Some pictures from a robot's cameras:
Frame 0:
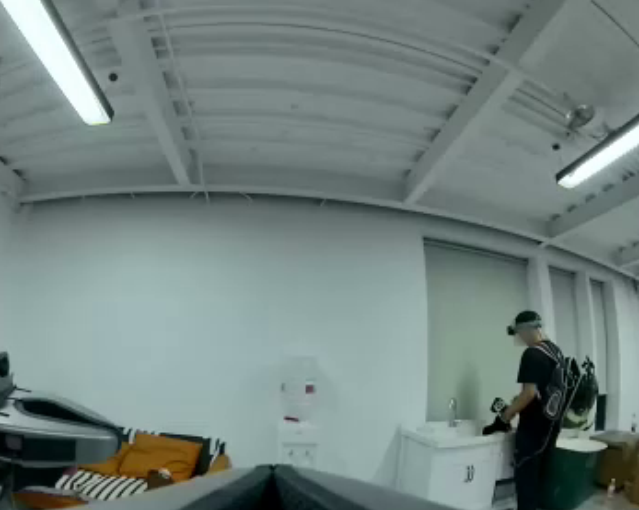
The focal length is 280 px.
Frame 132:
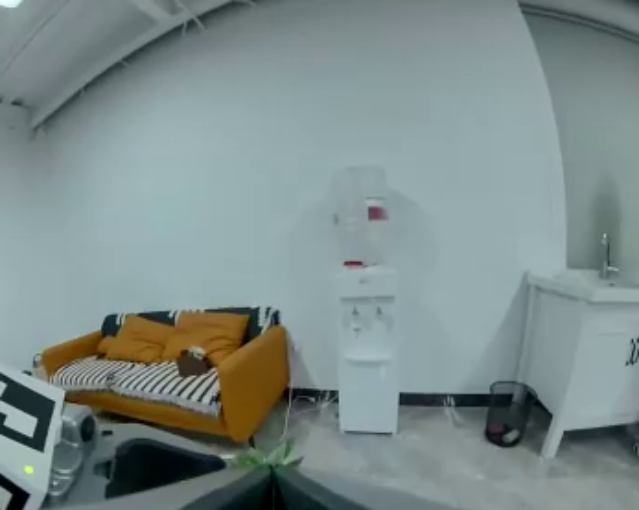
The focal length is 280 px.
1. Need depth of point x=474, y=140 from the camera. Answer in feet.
5.0 ft.
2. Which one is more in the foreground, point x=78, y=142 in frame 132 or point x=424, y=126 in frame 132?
Point x=424, y=126 in frame 132.
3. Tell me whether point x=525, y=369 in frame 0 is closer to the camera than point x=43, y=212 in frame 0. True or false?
True.
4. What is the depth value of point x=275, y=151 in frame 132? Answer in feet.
5.7 ft.
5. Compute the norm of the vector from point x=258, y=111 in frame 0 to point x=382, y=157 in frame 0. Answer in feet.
3.6 ft.
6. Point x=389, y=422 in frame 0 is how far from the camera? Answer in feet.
6.8 ft.
